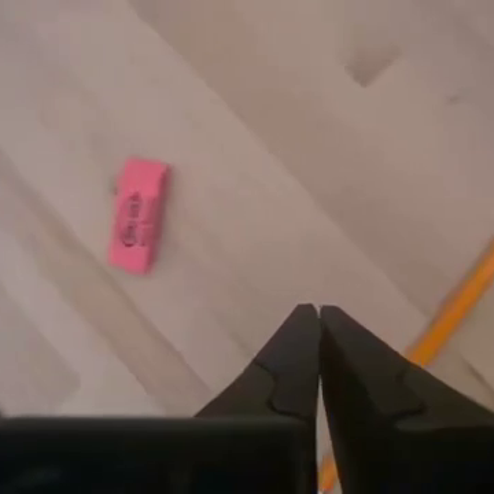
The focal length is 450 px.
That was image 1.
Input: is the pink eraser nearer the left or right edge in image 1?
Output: left
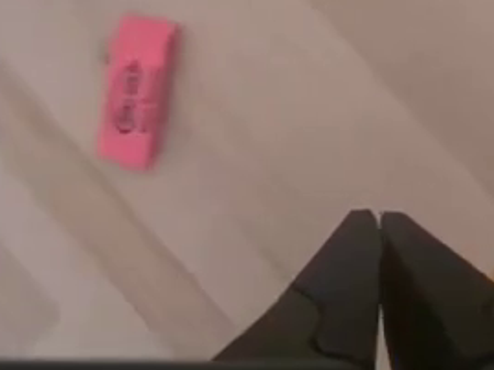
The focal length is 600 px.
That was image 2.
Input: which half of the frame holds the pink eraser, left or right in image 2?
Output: left
